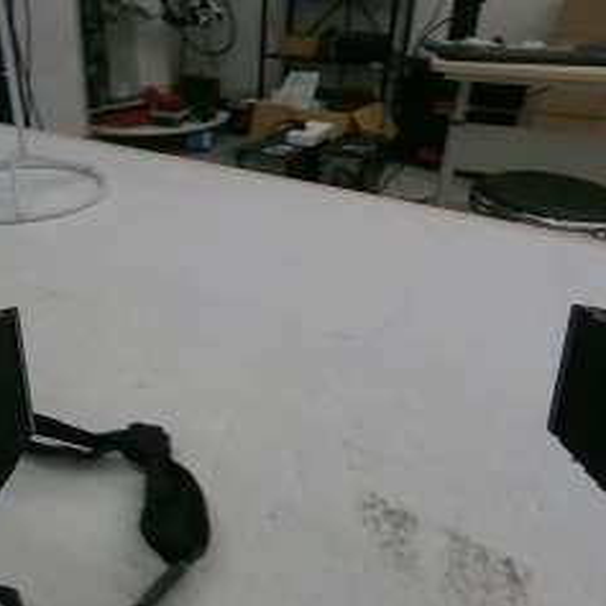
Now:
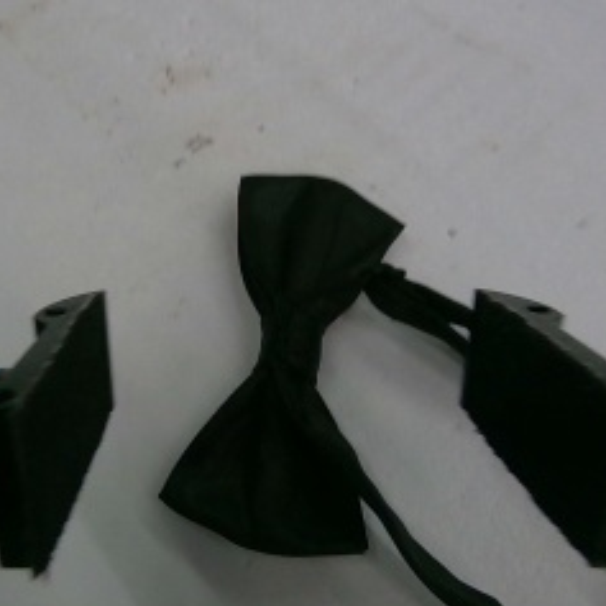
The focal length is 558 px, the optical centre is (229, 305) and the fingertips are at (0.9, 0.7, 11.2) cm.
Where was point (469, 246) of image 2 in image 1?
[43, 394]
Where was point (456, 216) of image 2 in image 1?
[37, 380]
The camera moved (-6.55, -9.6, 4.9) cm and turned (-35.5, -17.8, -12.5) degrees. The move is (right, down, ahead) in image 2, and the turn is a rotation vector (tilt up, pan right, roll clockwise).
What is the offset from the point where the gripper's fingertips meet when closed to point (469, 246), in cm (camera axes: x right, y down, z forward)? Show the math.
Match in image 1: (43, 394)
Lens distortion: small
Without the rotation = (43, 394) rotated by (35.5, 17.8, 12.5) degrees = (242, 5)
Shift in y = 5 - 246 = -241 px
Pixels from centre = 5 - 305 = -300 px
Depth = (focal length * move down - pixels from centre * move ahead) / shift = (558 * (-9.6) - (-300) * 4.9) / (-241) = (-5356.8 - (-1470)) / (-241) = -3886.8 / (-241) = 16.1 cm
Right of the camera = (x - centre x) * depth / focal length = (469 - 229) * 16.1 / 558 = 6.9 cm
Down from the camera = (y - centre y) * depth / focal length = (246 - 305) * 16.1 / 558 = -1.7 cm
From the fingertips = (right, down, depth) - fingertips = (6.9, -1.7, 16.1) - (0.9, 0.7, 11.2) = (6.0, -2.4, 4.9) cm
Between the fingers? no
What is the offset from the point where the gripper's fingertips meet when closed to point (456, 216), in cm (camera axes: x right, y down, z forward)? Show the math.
Match in image 1: (37, 380)
Lens distortion: small
Without the rotation = (37, 380) rotated by (35.5, 17.8, 12.5) degrees = (237, -13)
Shift in y = -13 - 216 = -229 px
Pixels from centre = -13 - 305 = -318 px
Depth = (focal length * move down - pixels from centre * move ahead) / shift = (558 * (-9.6) - (-318) * 4.9) / (-229) = (-5356.8 - (-1558.2)) / (-229) = -3798.6 / (-229) = 16.6 cm
Right of the camera = (x - centre x) * depth / focal length = (456 - 229) * 16.6 / 558 = 6.8 cm
Down from the camera = (y - centre y) * depth / focal length = (216 - 305) * 16.6 / 558 = -2.6 cm
From the fingertips = (right, down, depth) - fingertips = (6.8, -2.6, 16.6) - (0.9, 0.7, 11.2) = (5.9, -3.3, 5.4) cm
Between the fingers? no
